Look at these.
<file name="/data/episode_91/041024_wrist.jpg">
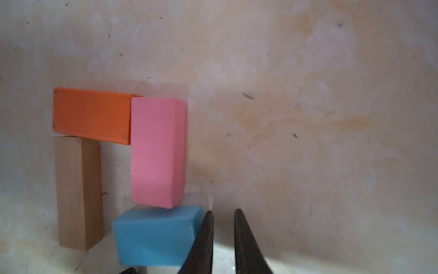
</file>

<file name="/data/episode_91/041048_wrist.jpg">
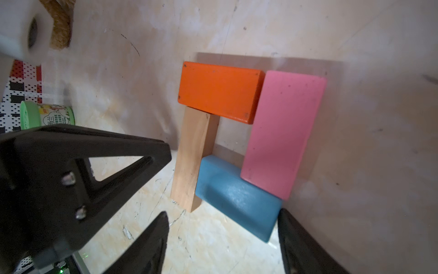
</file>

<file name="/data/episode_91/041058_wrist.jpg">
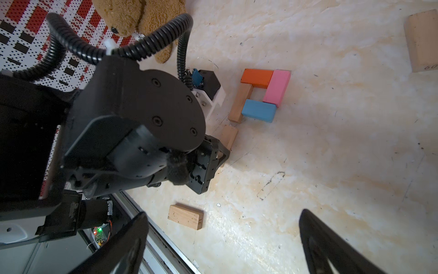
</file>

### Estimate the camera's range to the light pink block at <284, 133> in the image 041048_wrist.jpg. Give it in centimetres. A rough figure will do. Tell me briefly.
Roughly 8 cm from the viewpoint.

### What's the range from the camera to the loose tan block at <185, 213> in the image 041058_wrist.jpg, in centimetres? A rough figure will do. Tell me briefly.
Estimated at 29 cm.

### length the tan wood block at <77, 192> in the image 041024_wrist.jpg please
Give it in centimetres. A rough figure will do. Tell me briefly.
Maybe 7 cm.

